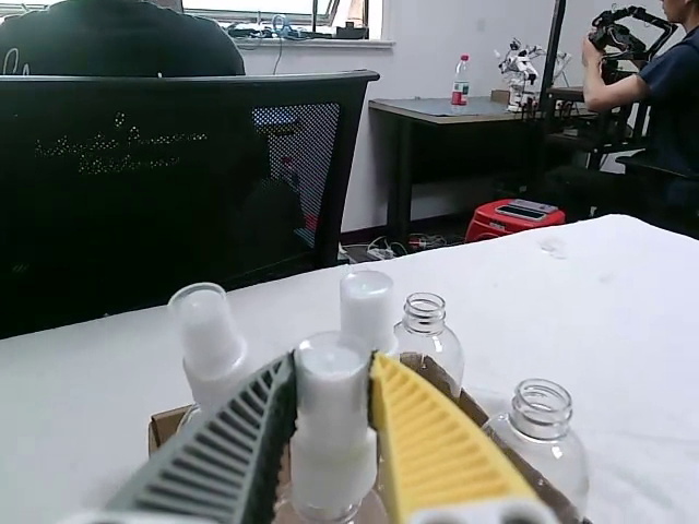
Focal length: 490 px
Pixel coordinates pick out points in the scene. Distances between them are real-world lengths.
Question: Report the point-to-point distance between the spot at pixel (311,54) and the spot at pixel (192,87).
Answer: ~173.7 cm.

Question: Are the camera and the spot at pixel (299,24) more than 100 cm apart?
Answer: Yep.

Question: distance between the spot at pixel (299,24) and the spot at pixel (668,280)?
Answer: ~190.3 cm.

